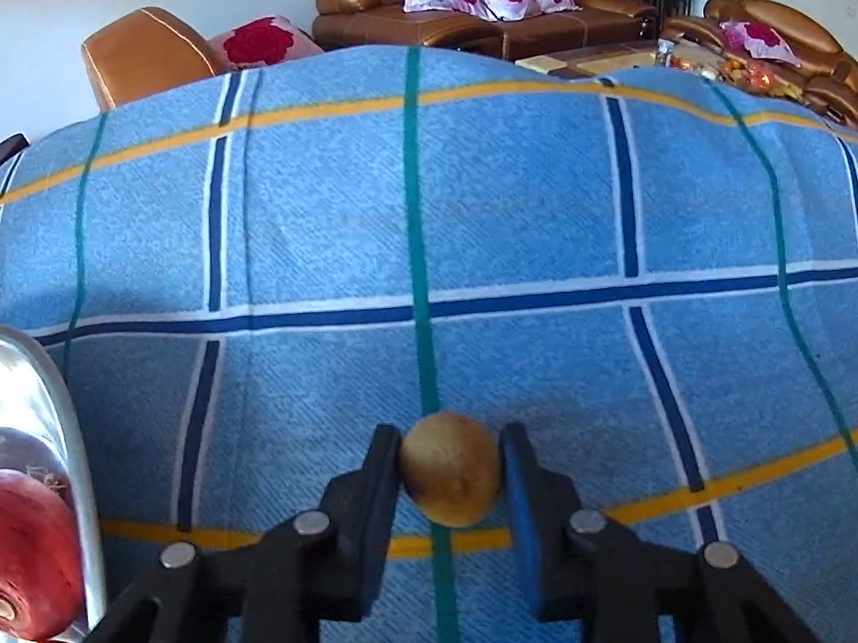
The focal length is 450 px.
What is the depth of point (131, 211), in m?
0.148
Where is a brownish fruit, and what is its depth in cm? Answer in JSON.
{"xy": [451, 465], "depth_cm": 10.3}
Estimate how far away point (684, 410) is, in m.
0.131
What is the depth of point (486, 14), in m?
1.764
